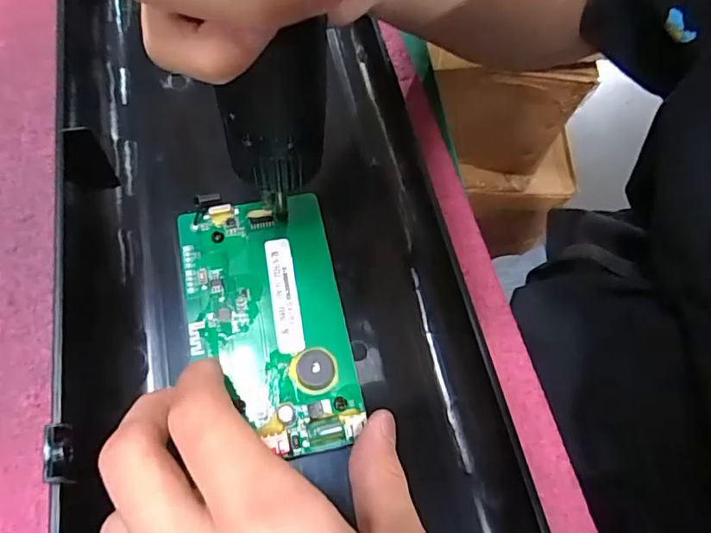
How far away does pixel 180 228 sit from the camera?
23.0 cm

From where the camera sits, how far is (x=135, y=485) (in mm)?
141

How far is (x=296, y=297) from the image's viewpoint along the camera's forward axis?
0.22 m

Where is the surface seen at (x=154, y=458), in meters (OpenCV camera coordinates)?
(-0.054, 0.052, 0.146)

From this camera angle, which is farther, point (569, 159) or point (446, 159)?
point (569, 159)

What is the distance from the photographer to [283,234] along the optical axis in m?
0.23

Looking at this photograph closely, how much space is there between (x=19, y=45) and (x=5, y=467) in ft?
0.68

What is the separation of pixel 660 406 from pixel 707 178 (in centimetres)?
12.9

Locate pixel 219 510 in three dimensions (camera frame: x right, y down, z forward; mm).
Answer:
(-31, 56, 126)

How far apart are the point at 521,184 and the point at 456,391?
738mm

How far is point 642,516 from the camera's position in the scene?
0.924 ft

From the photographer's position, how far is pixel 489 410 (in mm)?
207

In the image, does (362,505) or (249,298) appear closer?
(362,505)

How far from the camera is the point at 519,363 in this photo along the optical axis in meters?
0.22

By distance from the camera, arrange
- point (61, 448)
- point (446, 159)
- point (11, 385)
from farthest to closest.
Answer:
1. point (446, 159)
2. point (11, 385)
3. point (61, 448)

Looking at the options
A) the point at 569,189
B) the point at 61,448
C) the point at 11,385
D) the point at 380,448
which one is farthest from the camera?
the point at 569,189

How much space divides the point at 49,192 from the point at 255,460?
17.6 centimetres

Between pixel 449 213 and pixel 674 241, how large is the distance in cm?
15.8

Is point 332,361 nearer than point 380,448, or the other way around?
point 380,448

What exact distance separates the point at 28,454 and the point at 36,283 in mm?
69

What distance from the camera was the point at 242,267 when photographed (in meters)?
0.23

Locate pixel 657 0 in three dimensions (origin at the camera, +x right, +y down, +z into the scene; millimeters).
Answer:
(148, -131, 267)

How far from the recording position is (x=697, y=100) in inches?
10.94
